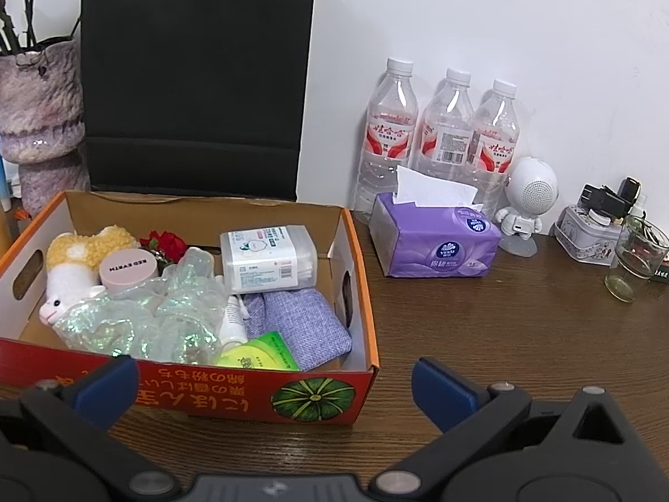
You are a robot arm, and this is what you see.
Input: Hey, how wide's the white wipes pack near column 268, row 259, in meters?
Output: 0.082m
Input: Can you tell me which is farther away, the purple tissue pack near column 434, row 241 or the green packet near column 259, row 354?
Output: The purple tissue pack
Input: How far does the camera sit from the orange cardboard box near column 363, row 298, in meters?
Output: 0.324m
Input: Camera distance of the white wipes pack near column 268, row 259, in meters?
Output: 0.362m
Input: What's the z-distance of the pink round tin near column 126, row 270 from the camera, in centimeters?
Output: 36.7cm
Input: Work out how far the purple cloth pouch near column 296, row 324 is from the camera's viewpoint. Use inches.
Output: 13.9in
